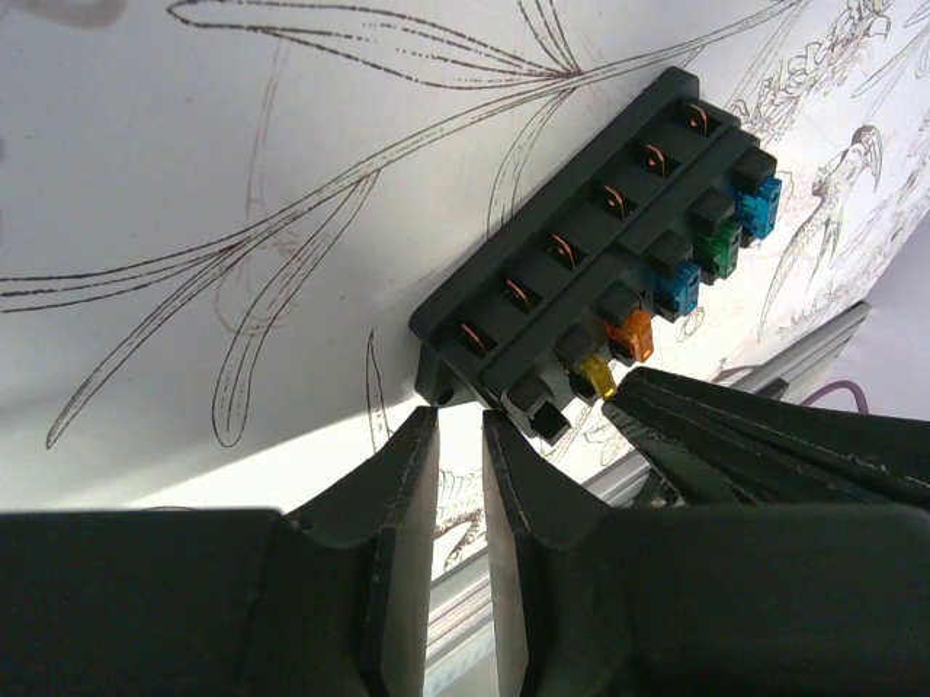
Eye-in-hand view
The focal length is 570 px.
1. Robot, how far forward along the approach axis is the fuse box seen at x=611, y=276 from your fingertips?
0.6 in
2. How much lateral travel brings the tool tip in line with the fuse box seen at x=611, y=276?
1: 1.6 in left
2: 1.6 in right
2: 1.6 in right
